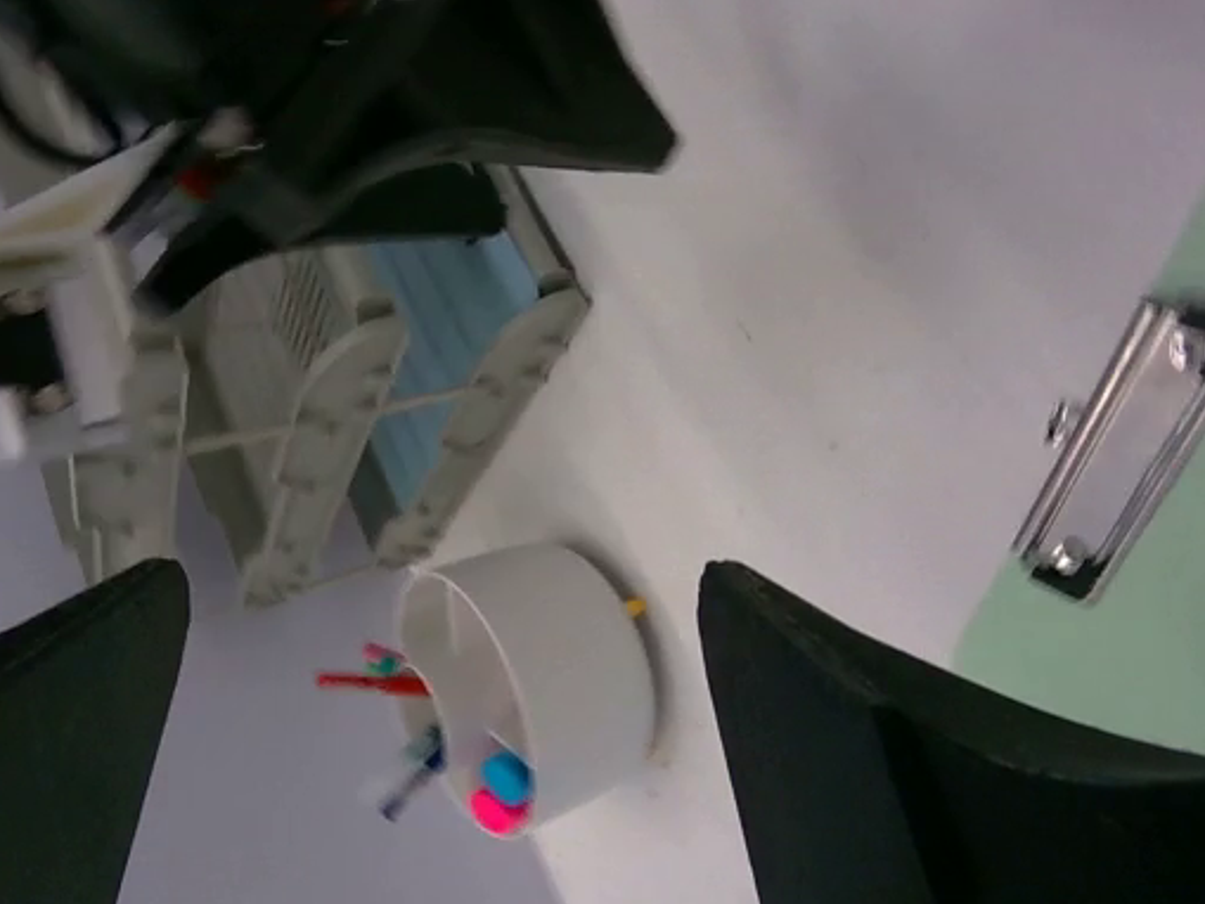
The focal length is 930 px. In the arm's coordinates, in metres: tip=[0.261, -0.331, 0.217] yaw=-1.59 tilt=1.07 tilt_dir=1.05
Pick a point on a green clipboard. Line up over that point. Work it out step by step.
Green clipboard: at (1130, 663)
Going straight down, the gripper lands at: (1140, 349)
Offset right in the image ≈ 0.025 m
Offset up in the image ≈ -0.093 m
Image right, in the arm's axes = (cos(yaw), sin(yaw)) = (cos(-1.59), sin(-1.59)) = (-0.019, -1.000)
Image up, in the arm's axes = (-sin(yaw), cos(yaw)) = (1.000, -0.019)
Move = offset right × image right + offset up × image up = 0.025 × (-0.019, -1.000) + (-0.093) × (1.000, -0.019) = (-0.093, -0.023) m
Target = tip + move = (0.261, -0.331) + (-0.093, -0.023) = (0.168, -0.354) m
Length of the move = √((-0.093)² + (-0.023)²) = 0.096 m
Already lined up (within 0.02 m)? 0.096 ≥ 0.02, so no
